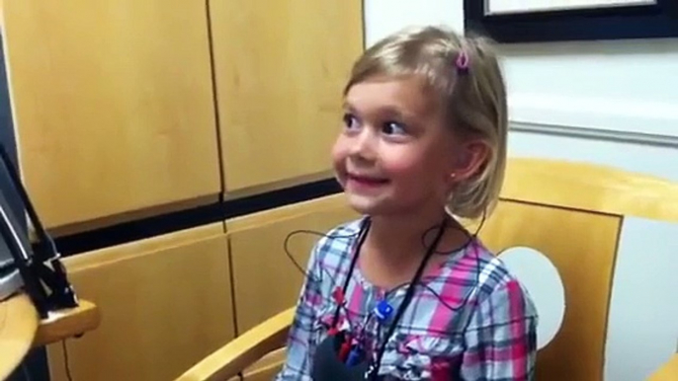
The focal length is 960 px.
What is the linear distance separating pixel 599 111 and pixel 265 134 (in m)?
0.66

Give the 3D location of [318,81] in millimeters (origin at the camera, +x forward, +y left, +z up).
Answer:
(1946, 41, 221)

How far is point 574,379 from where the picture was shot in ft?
4.20

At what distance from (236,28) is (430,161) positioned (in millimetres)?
752

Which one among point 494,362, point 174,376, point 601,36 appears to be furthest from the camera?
point 174,376

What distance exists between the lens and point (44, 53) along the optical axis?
155cm

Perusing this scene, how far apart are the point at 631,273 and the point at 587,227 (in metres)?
0.27

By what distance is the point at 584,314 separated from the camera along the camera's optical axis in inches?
50.2

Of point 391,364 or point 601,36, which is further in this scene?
point 601,36

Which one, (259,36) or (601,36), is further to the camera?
(259,36)

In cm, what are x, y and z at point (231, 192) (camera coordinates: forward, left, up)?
(185, 21, 0)

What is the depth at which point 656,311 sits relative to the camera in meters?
1.48

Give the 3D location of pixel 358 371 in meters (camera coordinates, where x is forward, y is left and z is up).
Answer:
(1.19, -0.02, -0.22)

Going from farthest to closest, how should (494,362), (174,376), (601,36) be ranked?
(174,376) > (601,36) > (494,362)

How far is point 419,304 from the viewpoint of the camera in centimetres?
120

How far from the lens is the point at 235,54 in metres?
1.81

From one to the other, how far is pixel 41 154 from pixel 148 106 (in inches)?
8.6

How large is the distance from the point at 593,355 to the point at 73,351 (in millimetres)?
889

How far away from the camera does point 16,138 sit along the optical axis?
154 cm

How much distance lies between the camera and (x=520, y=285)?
1.18 metres

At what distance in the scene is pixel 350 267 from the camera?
4.24 ft

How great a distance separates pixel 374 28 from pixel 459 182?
0.86 meters

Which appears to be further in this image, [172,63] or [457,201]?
[172,63]
